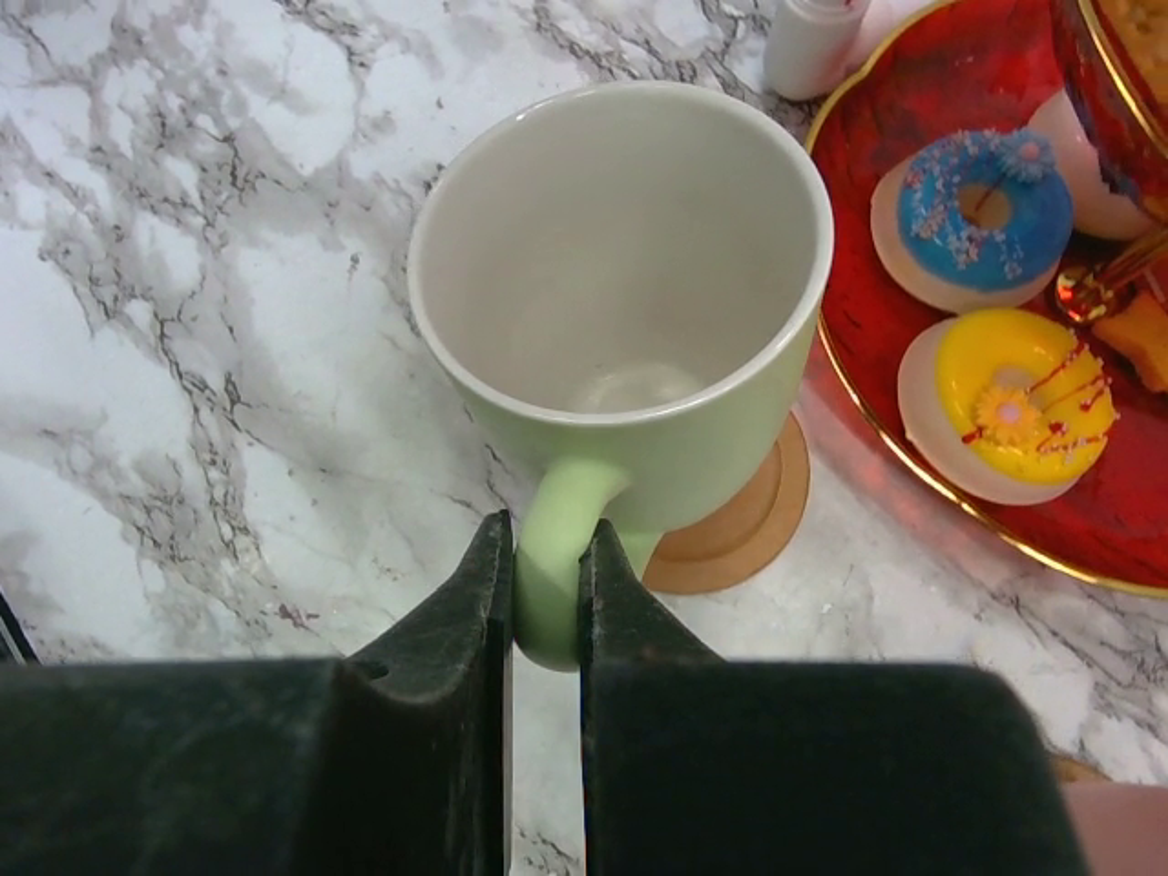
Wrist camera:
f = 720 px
Give the 3D distance separating the blue doughnut near column 982, row 260 and the brown coaster near column 712, row 555. Report lengths in inches. Roughly is fine. Leave out the unit. Answer: 5
Let me know whether the blue doughnut exceeds 1 in in width. Reply YES or NO. Answer: YES
Give me the range from the camera to the brown coaster near column 712, row 555. Report lengths in inches. Roughly is fine. Leave out the unit. Answer: 10
